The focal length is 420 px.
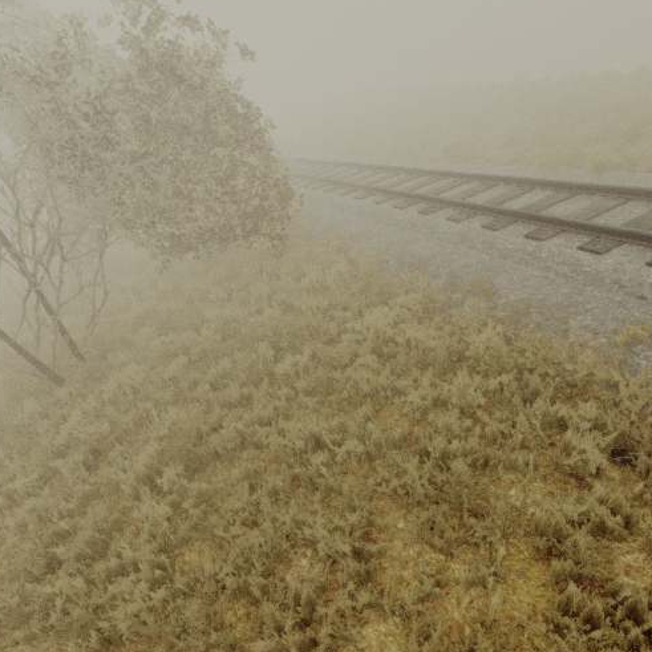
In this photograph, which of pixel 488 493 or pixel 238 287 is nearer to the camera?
pixel 488 493

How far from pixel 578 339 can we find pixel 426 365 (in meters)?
1.90

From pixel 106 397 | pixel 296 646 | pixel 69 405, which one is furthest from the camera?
pixel 69 405

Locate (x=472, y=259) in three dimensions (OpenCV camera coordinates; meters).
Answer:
(2.54, -1.15, 7.70)

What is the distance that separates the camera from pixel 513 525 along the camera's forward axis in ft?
11.9

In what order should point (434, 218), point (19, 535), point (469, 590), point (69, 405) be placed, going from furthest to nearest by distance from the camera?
1. point (434, 218)
2. point (69, 405)
3. point (19, 535)
4. point (469, 590)

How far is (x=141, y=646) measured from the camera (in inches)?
145

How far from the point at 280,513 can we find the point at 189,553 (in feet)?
4.09

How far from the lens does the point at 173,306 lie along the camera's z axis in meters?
9.39

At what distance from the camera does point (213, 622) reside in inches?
138

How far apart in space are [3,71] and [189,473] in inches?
267

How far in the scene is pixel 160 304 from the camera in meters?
9.54

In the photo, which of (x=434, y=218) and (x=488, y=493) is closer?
(x=488, y=493)

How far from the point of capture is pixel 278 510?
4248 mm

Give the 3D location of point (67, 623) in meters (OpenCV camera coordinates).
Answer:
(-2.47, 2.83, 3.77)

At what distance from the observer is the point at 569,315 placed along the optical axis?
5712 mm

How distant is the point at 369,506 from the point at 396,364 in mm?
2433

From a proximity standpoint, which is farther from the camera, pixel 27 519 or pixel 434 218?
pixel 434 218

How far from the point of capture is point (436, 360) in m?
6.00

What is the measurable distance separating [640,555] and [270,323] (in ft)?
17.9

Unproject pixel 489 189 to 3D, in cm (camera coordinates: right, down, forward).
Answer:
(375, -315, 1028)
